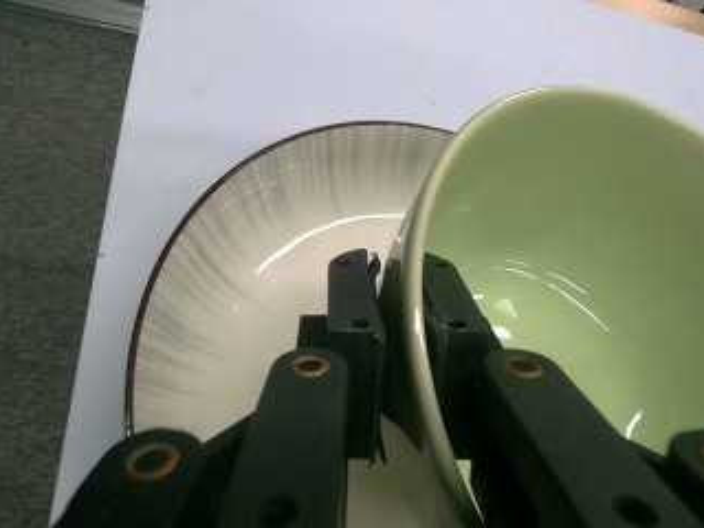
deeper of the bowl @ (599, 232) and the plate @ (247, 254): The bowl.
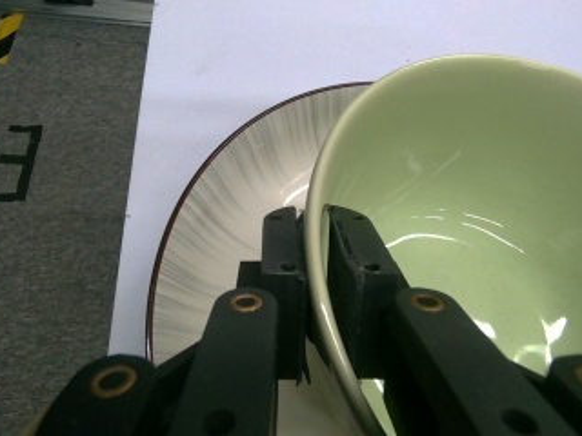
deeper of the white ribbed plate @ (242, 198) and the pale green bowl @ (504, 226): The pale green bowl.
